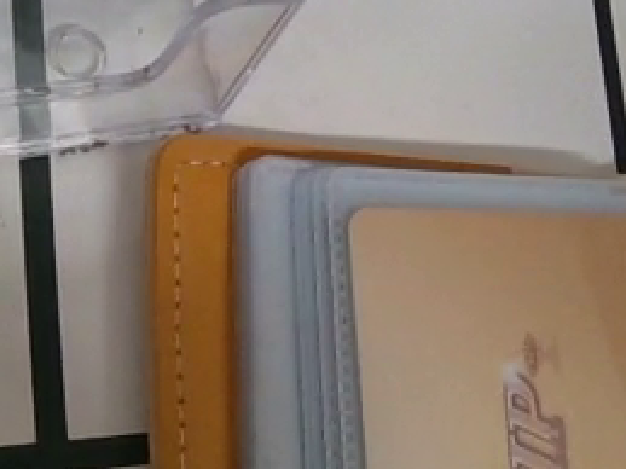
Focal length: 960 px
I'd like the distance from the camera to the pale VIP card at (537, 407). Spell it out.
thirteen centimetres

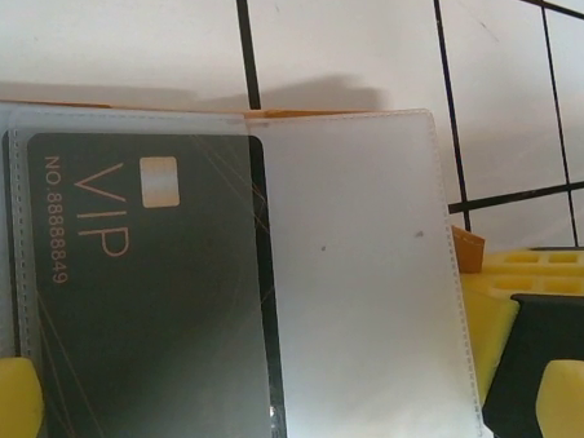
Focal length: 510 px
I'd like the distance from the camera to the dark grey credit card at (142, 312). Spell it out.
eleven centimetres

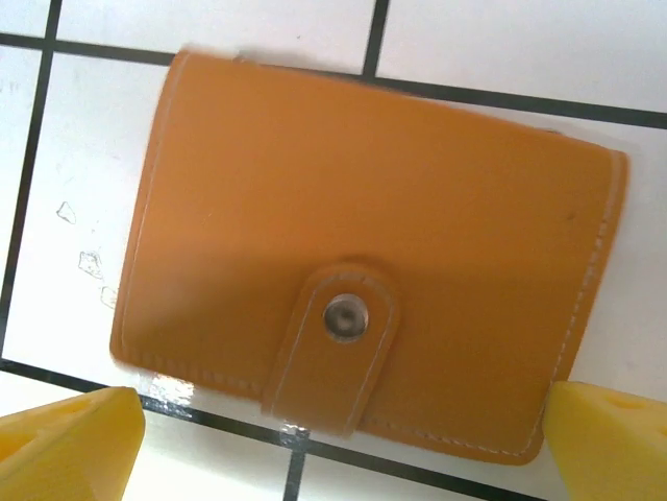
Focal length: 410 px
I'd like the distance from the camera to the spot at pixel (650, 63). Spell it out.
ten centimetres

